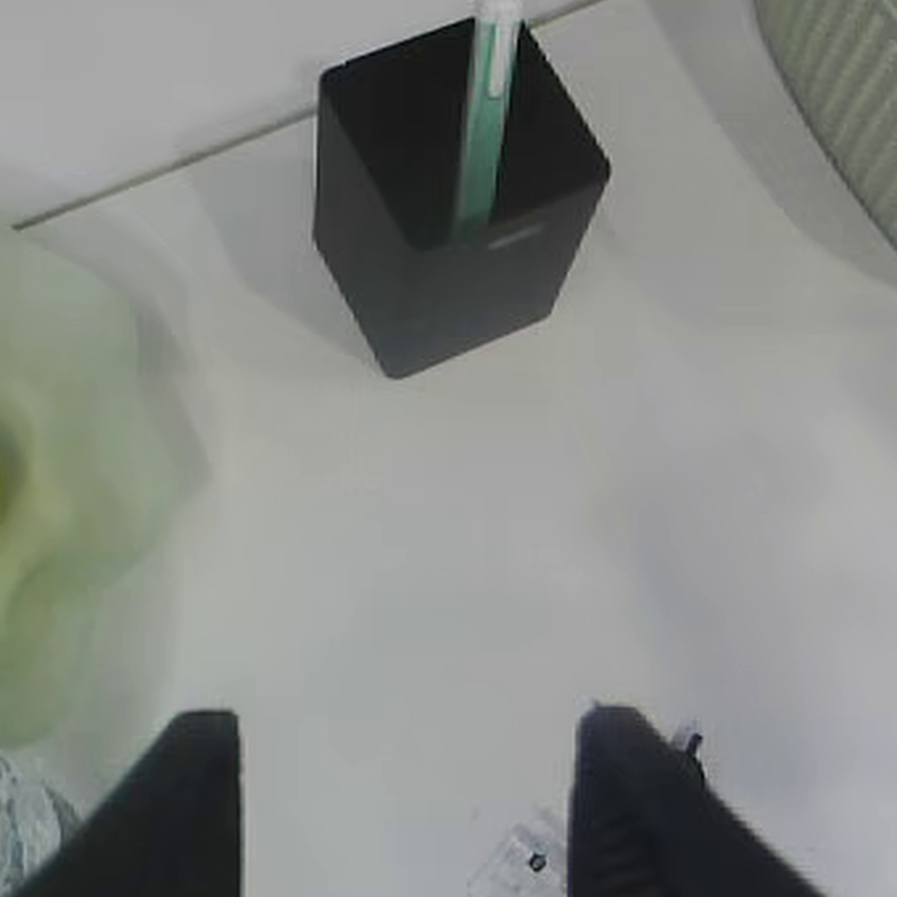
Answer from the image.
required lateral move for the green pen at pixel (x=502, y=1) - Right
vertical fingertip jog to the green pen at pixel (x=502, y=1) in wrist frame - Up: 0.060 m
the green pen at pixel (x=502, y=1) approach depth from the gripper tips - 0.351 m
